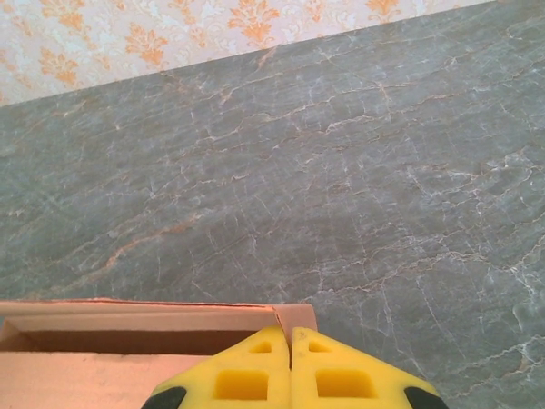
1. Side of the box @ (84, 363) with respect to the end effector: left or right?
left
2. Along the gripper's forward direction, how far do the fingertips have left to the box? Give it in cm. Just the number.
2.5
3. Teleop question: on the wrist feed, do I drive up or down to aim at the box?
down
